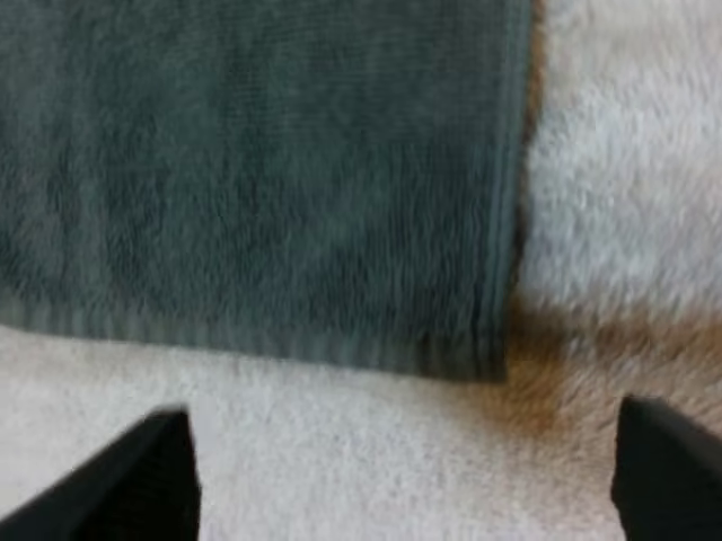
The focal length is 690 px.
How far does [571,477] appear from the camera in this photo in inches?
6.66

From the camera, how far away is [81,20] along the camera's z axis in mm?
237

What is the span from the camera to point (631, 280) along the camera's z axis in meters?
0.160

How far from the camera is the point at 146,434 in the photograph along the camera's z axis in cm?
9.2

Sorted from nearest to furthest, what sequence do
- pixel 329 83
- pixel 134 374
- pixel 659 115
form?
pixel 659 115, pixel 329 83, pixel 134 374

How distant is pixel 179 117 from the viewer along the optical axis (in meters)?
0.219

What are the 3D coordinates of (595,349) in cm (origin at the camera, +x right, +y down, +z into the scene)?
(5.4, 1.7, 16.5)

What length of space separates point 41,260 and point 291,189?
0.113 m

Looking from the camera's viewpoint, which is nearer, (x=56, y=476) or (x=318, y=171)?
(x=318, y=171)

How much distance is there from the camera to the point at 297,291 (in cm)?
20.4

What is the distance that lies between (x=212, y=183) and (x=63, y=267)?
0.075m

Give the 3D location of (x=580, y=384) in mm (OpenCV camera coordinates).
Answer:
(51, 25, 167)

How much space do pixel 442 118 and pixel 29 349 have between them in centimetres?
18.5

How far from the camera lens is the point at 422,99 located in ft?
0.595

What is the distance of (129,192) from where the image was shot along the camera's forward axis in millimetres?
232

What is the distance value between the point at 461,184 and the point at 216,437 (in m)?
0.115

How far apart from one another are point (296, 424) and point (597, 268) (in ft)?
0.327

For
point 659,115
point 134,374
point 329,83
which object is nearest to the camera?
point 659,115

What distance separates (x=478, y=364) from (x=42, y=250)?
0.170 m

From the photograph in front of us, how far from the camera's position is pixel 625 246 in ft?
0.526

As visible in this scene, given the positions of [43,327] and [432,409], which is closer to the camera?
[432,409]

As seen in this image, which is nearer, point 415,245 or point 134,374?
point 415,245

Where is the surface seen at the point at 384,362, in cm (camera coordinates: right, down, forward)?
(0.4, 2.3, 19.2)
